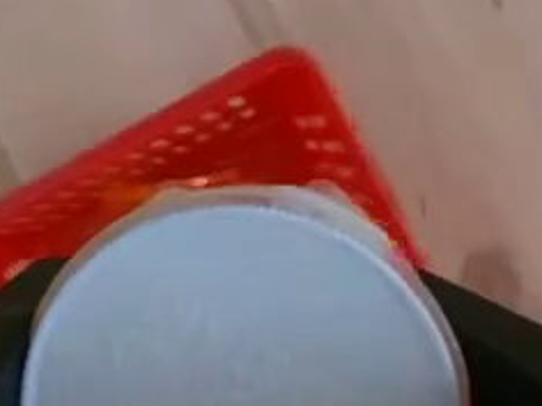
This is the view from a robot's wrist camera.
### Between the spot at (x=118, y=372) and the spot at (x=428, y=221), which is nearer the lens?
That's the spot at (x=118, y=372).

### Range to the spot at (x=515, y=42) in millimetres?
I'd say 222 millimetres.

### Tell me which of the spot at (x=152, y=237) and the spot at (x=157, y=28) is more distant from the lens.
Probably the spot at (x=157, y=28).

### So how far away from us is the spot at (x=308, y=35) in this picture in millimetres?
Depth: 222 millimetres.

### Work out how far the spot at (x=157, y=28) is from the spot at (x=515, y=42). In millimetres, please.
~103 millimetres

